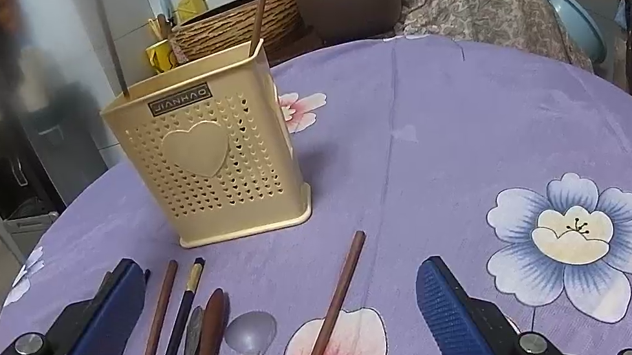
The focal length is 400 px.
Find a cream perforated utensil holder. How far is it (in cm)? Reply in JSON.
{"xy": [202, 130], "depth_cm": 31.0}
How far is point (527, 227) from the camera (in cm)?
25.0
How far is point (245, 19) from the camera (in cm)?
91.4
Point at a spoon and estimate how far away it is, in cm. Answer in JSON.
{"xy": [252, 331], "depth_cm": 26.1}
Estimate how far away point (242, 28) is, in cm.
92.3
